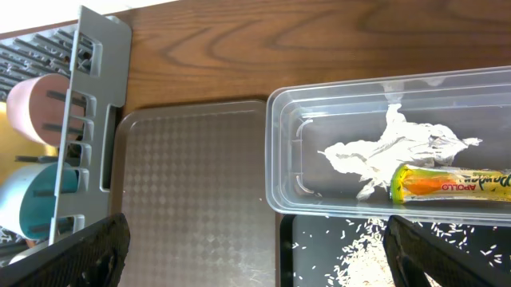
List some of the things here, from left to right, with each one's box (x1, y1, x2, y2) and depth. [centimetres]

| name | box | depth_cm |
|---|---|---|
| gray dish rack | [0, 6, 132, 244] | 43.0 |
| pink cup | [6, 74, 85, 147] | 36.8 |
| brown tray | [110, 101, 277, 287] | 41.2 |
| clear plastic container | [266, 66, 511, 226] | 36.3 |
| black tray | [279, 215, 511, 287] | 34.2 |
| crumpled white tissue | [318, 104, 482, 200] | 30.0 |
| yellow snack wrapper | [390, 164, 511, 204] | 28.9 |

